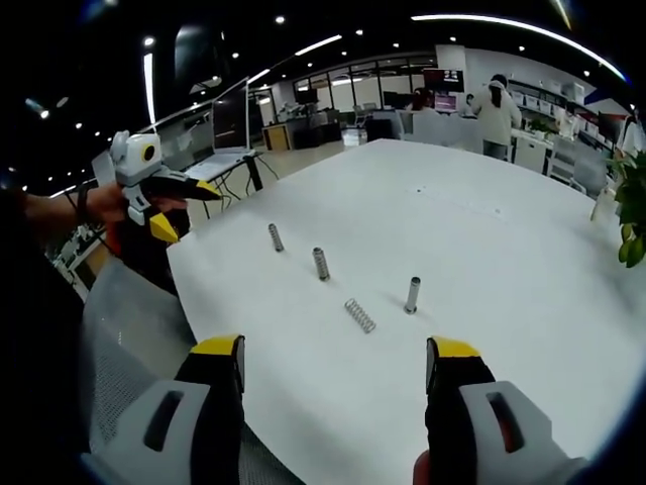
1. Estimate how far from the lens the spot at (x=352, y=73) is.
4726 millimeters.
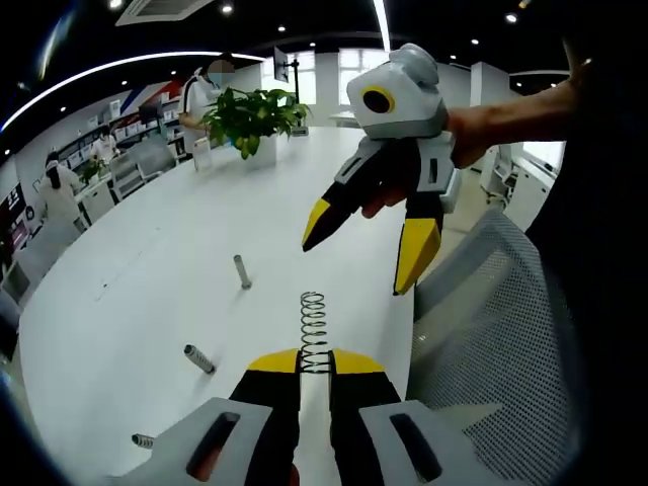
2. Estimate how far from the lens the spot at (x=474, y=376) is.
166 millimeters.
